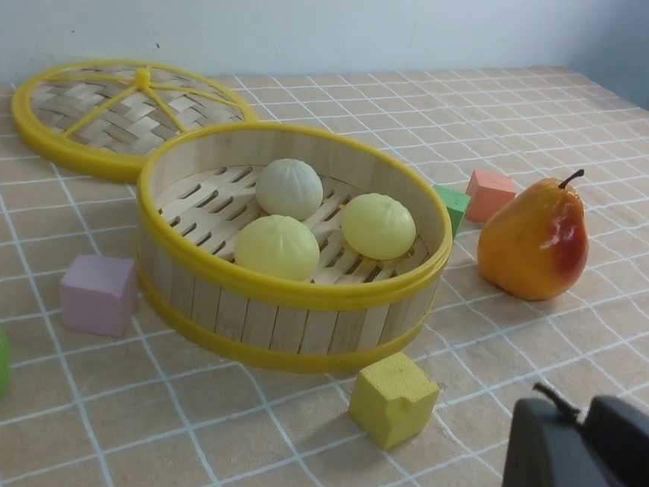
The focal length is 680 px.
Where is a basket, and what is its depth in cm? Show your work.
Location: (329, 323)
Edges: (140, 222), (439, 274)
Apparent span = sqrt((439 - 140)^2 + (274 - 222)^2) = 303 px
Physical span: about 19.0 cm
Depth = focal length * physical span / apparent span = 680 * 19.0 / 303 = 42.6 cm
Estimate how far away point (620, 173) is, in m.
0.835
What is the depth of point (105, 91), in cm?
61.8
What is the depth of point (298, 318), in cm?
39.9
